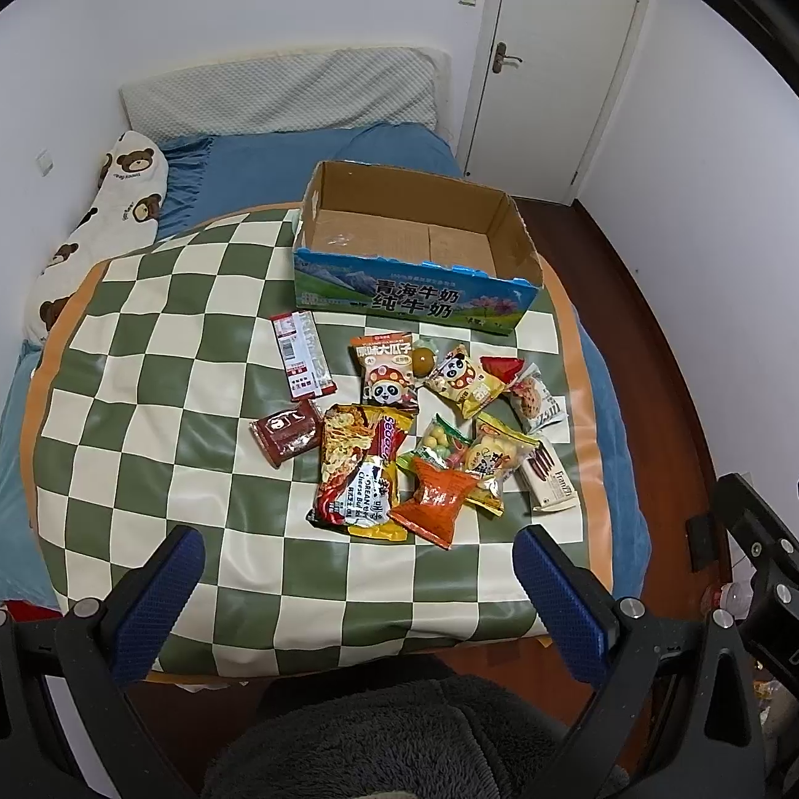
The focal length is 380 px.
Splitting the image down the middle and listing items per half, on which half's list, left or right, does the bear-print pillow at x=108, y=209 appear?
left

From the camera's view, would pushing the white biscuit pack at x=552, y=480 on its right side make it slide toward the dark red bar?
yes

